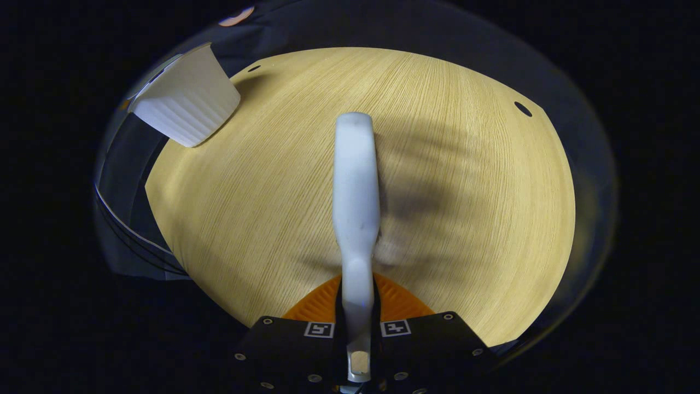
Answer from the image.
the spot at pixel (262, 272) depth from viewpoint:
16.8 centimeters
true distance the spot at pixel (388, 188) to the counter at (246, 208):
16.9 centimeters
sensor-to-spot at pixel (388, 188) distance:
17.6 centimeters
